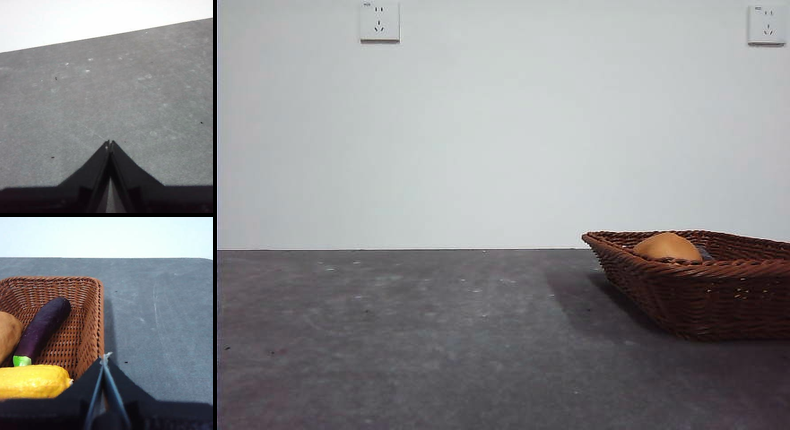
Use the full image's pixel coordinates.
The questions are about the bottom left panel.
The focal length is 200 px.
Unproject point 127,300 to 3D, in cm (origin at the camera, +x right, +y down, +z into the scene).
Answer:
(4.7, -5.1, 45.1)

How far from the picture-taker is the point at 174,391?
9.92 inches

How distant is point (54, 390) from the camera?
0.653 ft

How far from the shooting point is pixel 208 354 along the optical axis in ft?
1.01

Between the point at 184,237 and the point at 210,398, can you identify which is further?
the point at 184,237

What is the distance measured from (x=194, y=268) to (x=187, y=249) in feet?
0.36

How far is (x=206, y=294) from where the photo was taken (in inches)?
18.77

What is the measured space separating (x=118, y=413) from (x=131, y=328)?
285mm

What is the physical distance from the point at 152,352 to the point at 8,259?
611 mm

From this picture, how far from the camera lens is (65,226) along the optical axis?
0.65 m

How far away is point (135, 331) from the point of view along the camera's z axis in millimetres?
354

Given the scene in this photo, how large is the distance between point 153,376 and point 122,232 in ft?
1.79

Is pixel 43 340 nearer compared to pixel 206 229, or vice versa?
pixel 43 340

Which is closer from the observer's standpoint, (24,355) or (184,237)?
(24,355)

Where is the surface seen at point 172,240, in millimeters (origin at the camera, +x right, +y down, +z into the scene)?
(226, -283, 686)

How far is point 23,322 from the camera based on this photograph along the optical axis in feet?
1.18

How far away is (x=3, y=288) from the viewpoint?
0.36 m
